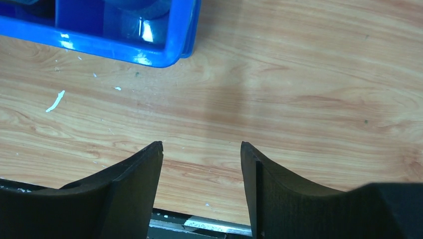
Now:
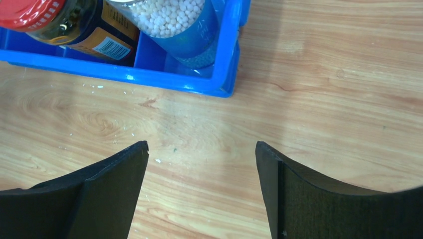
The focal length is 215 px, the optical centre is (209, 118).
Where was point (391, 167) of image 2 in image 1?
[365, 79]
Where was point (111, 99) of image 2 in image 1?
hidden
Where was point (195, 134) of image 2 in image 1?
hidden
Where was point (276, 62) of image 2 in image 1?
out of view
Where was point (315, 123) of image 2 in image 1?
[296, 33]
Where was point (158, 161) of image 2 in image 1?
[118, 88]
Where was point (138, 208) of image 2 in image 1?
[102, 143]
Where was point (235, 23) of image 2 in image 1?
out of view
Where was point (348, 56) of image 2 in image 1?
out of view
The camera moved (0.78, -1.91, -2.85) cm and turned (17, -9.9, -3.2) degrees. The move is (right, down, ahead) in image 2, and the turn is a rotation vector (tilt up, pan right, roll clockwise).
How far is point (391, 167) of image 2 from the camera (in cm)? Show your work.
In image 1: (365, 79)
Lens distortion: small
Without the rotation = (365, 79) rotated by (-17, 9.9, 3.2) degrees = (430, 154)
Disparity in x = 430 - 391 = 39 px
Pixels from centre = 430 - 209 = 221 px
Depth = (focal length * move right - pixels from centre * move ahead) / disparity = (215 * 0.78 - 221 * (-2.85)) / 39 = (167.7 - (-629.85)) / 39 = 797.55 / 39 = 20.4 cm
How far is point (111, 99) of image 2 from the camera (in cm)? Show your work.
In image 1: hidden, so can't triangulate
Depth ≈ 27.7 cm
